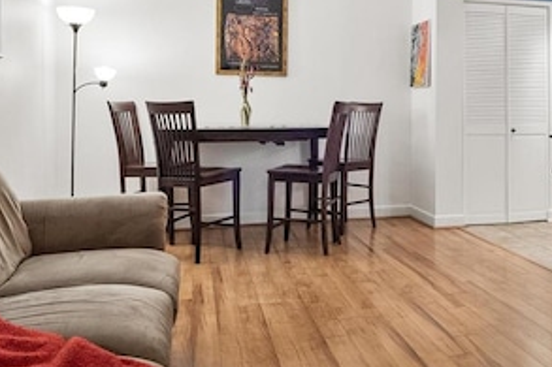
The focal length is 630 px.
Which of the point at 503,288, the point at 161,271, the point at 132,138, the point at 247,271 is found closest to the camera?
the point at 161,271

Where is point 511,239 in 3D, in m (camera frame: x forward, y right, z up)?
(4.66, 1.79, -0.44)

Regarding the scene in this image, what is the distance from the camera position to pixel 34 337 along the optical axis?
1.69 m

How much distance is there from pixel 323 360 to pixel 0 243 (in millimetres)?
1259

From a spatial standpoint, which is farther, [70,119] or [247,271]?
[70,119]

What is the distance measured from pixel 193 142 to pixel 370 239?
4.97ft

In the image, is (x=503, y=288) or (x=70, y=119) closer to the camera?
(x=503, y=288)

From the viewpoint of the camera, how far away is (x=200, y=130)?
460 centimetres

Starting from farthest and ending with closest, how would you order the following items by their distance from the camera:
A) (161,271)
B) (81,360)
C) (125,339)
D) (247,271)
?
1. (247,271)
2. (161,271)
3. (125,339)
4. (81,360)

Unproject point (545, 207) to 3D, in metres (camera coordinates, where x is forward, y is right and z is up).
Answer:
(5.34, 2.39, -0.24)

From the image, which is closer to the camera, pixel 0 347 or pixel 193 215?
pixel 0 347

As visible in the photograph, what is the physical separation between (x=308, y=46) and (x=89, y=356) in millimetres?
4452

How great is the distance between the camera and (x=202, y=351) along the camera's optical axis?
9.43 ft

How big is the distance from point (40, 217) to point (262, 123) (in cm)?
294

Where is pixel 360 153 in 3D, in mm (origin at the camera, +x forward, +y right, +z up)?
(5028, 685, 241)

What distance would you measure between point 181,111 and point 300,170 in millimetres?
980

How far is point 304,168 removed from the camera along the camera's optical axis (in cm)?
490

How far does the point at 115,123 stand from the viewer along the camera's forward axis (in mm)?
4846

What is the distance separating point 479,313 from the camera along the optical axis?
10.2 feet

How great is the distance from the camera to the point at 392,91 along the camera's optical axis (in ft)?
18.8

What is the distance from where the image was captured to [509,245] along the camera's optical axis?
448cm

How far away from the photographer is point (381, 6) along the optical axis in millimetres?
5620

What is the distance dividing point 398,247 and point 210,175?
1433 millimetres
